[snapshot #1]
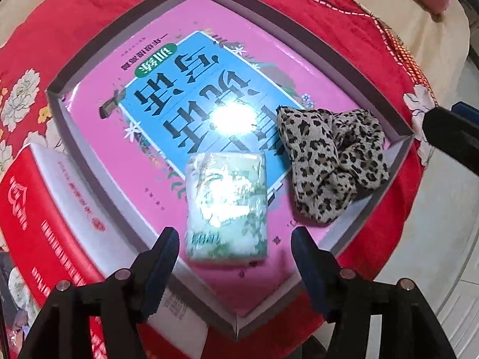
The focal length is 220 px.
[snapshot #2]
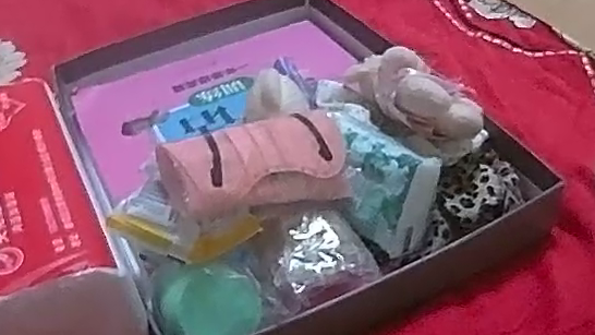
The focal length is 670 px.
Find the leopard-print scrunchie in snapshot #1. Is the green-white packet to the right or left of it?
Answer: Left
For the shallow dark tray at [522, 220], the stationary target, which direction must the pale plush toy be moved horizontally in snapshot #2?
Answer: Right
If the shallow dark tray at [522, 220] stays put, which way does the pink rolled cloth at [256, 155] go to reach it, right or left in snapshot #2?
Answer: Right
